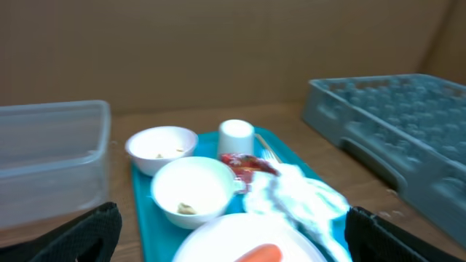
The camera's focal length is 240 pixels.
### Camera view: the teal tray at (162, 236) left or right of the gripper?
left

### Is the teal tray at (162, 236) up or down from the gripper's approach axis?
down

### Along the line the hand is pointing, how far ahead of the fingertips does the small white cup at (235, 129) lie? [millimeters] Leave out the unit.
305

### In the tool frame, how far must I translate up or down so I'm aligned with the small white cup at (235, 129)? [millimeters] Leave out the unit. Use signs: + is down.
108

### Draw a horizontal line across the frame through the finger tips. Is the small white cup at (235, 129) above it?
yes

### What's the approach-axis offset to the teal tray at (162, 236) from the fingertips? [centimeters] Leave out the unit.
15.2

